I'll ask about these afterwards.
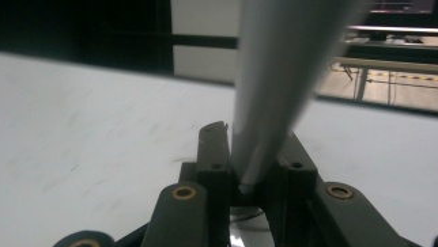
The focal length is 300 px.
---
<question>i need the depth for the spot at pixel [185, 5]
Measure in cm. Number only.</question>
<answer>156.5</answer>
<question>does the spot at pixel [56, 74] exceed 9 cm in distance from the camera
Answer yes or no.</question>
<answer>yes</answer>
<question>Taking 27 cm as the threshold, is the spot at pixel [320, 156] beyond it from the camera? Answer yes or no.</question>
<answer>no</answer>
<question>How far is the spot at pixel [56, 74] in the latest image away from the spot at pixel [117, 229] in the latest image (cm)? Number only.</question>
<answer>13.1</answer>
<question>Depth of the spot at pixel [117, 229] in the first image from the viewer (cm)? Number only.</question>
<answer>12.9</answer>
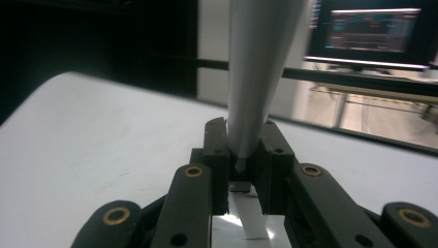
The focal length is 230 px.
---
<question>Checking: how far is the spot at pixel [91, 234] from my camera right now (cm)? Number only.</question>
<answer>5.1</answer>
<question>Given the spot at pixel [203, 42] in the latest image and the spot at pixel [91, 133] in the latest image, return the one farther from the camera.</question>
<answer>spot at pixel [203, 42] in the latest image</answer>
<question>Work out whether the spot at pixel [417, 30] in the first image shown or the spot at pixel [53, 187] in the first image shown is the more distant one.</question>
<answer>spot at pixel [417, 30] in the first image shown</answer>
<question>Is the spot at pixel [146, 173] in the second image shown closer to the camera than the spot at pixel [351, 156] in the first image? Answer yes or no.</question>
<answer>no</answer>
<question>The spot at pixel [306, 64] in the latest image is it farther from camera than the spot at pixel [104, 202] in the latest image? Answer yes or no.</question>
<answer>yes</answer>
